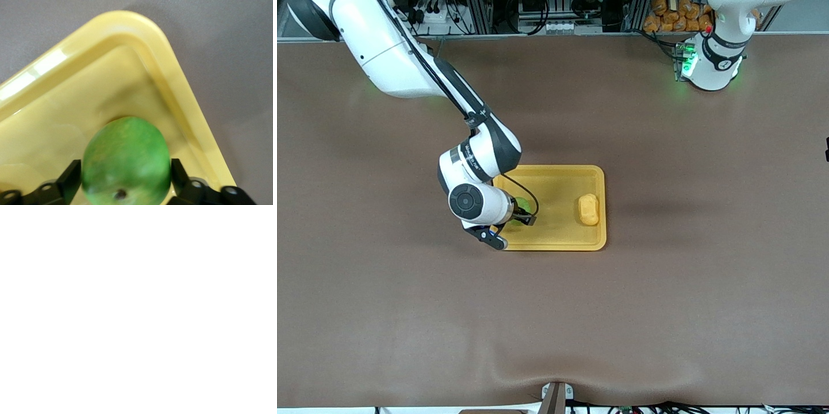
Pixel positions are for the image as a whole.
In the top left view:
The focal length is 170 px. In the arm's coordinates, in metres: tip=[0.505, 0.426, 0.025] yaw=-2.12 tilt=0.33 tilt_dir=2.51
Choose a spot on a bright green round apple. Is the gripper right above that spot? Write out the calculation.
Bright green round apple: at (125, 160)
Going straight down, the gripper lands at: (128, 145)
Gap right in the image ≈ 0.003 m
Gap up in the image ≈ 0.035 m, ignoring height (the point only appears below the landing spot because of the viewpoint)
Image right, in the arm's axes = (cos(yaw), sin(yaw)) = (cos(-2.12), sin(-2.12)) = (-0.522, -0.853)
Image up, in the arm's axes = (-sin(yaw), cos(yaw)) = (0.853, -0.522)
Move = gap right * image right + gap up * image up = 0.003 * (-0.522, -0.853) + 0.035 * (0.853, -0.522) = (0.028, -0.021) m
Target = tip + move = (0.505, 0.426) + (0.028, -0.021) = (0.533, 0.405) m
Length of the move = sqrt(0.028^2 + (-0.021)^2) = 0.035 m
Lined up (within 0.02 m)? 0.035 >= 0.02, so no
